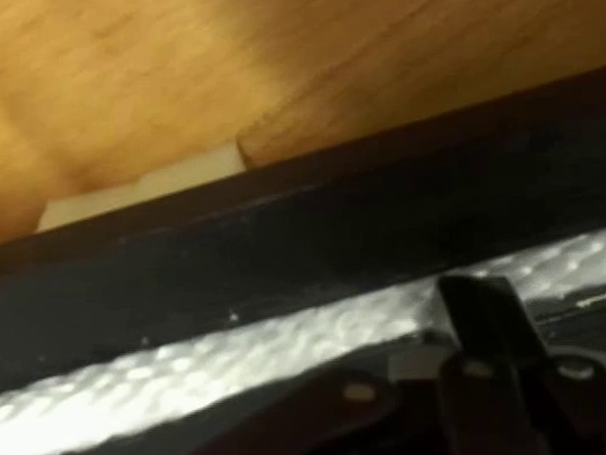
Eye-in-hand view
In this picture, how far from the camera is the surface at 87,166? Approximately 216 mm.
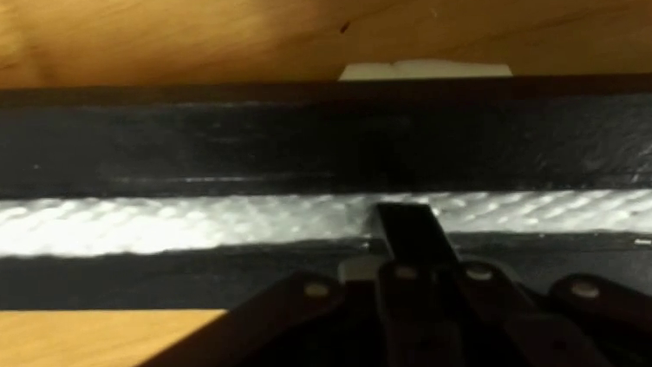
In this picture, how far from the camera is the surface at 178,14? Approximately 200 mm.
